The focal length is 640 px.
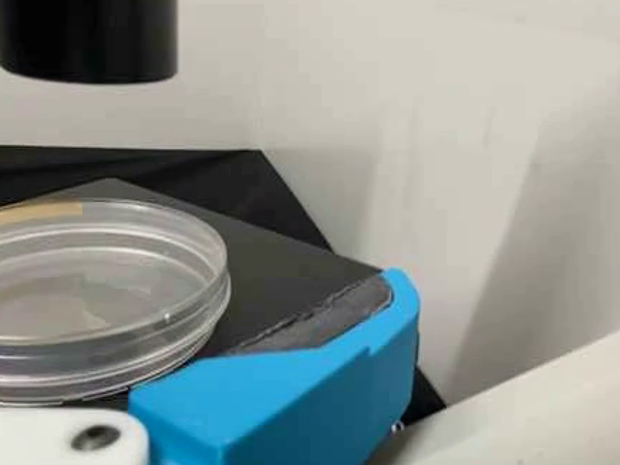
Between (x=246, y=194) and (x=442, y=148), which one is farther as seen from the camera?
(x=246, y=194)

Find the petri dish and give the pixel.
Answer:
(64, 296)

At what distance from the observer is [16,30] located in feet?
0.517

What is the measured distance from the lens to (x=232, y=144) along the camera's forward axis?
99.2 cm

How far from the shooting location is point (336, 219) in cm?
71.9

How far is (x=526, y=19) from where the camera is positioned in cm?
38.1

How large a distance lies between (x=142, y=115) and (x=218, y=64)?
5.20 inches

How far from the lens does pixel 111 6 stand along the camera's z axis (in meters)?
0.155

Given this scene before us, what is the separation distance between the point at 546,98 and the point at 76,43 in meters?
0.290

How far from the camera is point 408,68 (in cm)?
53.0

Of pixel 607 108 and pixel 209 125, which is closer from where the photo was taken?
pixel 607 108

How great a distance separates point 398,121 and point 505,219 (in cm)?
17.1

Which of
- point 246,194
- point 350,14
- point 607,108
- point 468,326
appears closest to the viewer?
point 607,108

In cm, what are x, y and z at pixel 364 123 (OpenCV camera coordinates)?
(5.4, -10.8, 62.4)

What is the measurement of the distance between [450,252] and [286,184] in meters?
0.454

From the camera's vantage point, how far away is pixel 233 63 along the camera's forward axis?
944 millimetres

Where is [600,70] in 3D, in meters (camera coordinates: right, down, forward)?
(0.151, -0.084, 0.327)

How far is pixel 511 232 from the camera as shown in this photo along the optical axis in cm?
41.0
